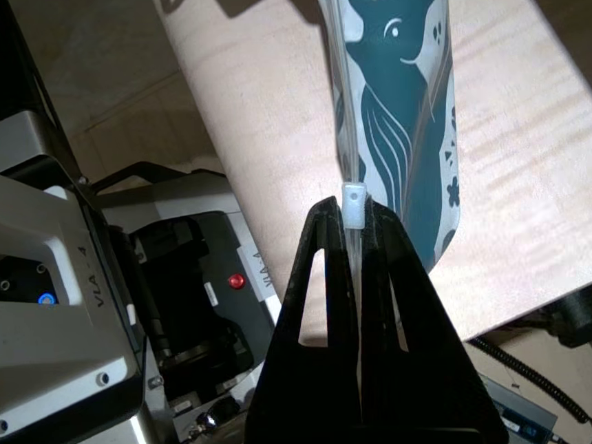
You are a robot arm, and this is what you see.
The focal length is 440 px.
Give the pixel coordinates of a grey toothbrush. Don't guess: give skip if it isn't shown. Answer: skip
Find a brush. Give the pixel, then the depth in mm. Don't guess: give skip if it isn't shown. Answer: skip
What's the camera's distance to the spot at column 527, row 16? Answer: 253 mm.
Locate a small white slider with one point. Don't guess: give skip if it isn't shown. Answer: column 354, row 201
